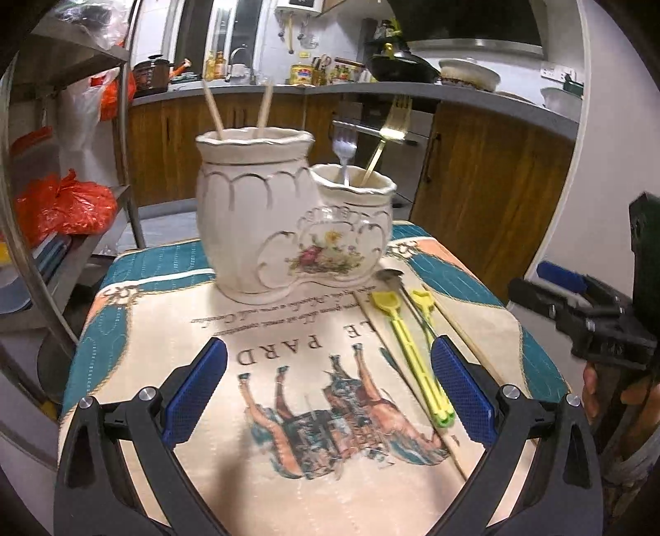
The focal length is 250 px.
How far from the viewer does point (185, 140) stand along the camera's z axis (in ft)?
3.86

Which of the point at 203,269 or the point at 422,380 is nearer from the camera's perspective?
the point at 422,380

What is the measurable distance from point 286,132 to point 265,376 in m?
0.19

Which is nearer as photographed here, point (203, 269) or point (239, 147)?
point (239, 147)

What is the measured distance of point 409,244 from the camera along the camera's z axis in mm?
325

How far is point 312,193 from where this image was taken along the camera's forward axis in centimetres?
18.1

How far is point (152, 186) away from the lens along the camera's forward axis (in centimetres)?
123.5

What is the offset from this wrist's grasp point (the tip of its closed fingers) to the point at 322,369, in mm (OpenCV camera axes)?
(-3, 34, 37)

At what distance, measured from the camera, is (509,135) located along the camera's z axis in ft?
1.27

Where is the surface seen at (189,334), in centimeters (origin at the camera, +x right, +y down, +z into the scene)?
(-10.5, 4.9, 17.1)

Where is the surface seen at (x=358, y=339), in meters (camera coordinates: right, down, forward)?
(0.025, 0.054, 0.194)

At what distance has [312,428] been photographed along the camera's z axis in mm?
130

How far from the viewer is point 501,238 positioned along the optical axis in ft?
1.56

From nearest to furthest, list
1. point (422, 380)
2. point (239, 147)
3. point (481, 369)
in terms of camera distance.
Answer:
point (481, 369) < point (239, 147) < point (422, 380)

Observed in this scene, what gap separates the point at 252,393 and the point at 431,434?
0.390 feet

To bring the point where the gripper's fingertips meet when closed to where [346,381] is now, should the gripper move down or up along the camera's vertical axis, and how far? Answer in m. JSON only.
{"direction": "down", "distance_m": 0.040}

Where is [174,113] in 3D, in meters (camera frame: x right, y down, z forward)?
(-0.865, -0.891, 1.043)

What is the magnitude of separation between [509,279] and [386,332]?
1.482 feet

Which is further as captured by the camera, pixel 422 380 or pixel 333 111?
pixel 333 111

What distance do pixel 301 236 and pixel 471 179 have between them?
21.18 inches

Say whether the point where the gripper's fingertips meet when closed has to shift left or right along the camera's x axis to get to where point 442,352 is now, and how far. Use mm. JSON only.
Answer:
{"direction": "right", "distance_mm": 52}

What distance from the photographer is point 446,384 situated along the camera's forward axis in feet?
0.30

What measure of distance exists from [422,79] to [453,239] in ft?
2.74

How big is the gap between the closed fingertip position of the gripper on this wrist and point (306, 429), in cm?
6.0

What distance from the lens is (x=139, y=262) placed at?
22.2cm

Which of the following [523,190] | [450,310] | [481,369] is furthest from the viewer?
[523,190]

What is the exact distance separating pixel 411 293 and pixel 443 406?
0.403 feet
